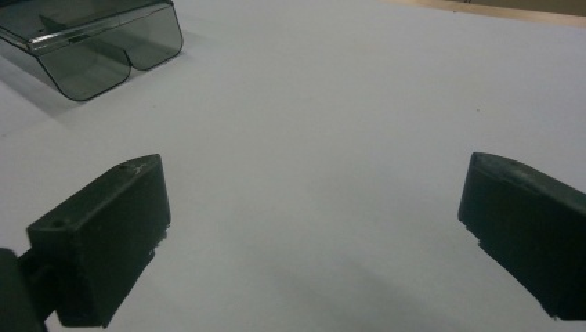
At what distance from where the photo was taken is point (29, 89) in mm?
269

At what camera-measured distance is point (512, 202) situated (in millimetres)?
70

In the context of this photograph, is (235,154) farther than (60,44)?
No

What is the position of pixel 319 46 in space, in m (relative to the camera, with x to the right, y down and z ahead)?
(0.027, -0.119, 0.299)

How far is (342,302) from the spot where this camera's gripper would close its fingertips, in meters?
0.051

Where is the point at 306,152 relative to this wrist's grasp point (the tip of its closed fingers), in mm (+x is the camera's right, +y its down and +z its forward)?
(0, -15, 77)

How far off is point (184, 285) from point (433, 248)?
11.3cm

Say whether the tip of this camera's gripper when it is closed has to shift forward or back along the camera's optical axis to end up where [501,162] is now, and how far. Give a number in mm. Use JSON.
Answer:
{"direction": "back", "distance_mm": 37}

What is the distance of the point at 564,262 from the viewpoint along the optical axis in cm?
6.1

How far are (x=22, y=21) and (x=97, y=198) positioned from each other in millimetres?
302

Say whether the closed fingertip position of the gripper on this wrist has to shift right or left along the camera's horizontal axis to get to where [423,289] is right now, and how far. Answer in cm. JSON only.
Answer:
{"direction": "right", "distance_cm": 4.6}

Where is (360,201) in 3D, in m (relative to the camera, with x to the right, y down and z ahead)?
(0.036, 0.019, 0.159)

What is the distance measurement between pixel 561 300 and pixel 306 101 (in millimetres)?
190

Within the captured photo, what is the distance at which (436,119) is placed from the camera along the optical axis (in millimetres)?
204

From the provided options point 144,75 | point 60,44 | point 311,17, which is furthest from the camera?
point 311,17

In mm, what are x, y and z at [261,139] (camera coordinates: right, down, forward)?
(-20, -18, 201)

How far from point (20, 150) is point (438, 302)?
0.269m

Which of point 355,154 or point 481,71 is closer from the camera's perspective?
point 355,154

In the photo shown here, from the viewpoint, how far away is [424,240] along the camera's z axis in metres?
0.141

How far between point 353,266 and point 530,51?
0.267 meters

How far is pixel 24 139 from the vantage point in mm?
215

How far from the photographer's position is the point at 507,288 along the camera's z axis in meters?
0.122

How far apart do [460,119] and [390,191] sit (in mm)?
86

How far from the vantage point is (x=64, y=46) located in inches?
8.81

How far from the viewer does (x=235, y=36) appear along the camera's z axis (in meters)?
0.333

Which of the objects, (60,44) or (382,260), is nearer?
(382,260)

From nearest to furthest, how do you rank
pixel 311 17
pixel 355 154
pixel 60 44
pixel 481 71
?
pixel 355 154 < pixel 60 44 < pixel 481 71 < pixel 311 17
